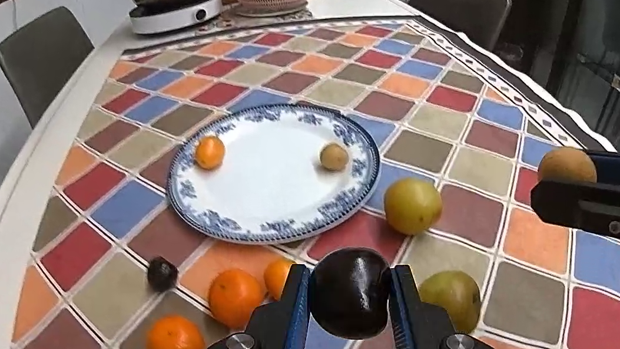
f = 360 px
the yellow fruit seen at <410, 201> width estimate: 48 millimeters.
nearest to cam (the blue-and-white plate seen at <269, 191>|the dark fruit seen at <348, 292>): The dark fruit.
